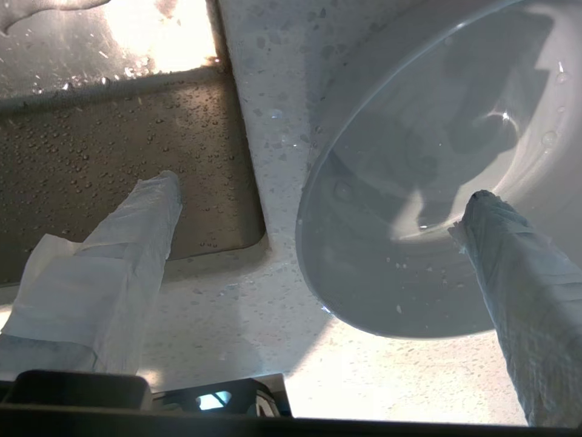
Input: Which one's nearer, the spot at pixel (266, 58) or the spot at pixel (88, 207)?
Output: the spot at pixel (266, 58)
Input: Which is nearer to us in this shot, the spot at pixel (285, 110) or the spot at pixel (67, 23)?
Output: the spot at pixel (285, 110)
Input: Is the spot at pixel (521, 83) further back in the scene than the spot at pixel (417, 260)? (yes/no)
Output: no
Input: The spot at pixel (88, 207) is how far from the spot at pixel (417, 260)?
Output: 20cm
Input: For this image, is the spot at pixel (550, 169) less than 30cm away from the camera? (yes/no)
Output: yes
